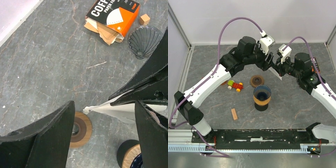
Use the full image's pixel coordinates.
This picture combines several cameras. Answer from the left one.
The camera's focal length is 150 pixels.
1. I want to know the distance between the gripper fingertips and the dark fluted dripper at (x=145, y=40).
377 mm
2. how much do we shift the wrist sideways to center the fingers on the filter box at (x=113, y=14)
right: 28 mm
3. Along the gripper's pointing direction, would the filter box at (x=113, y=14) lie beyond a 200 mm advance? Return a boolean.
true
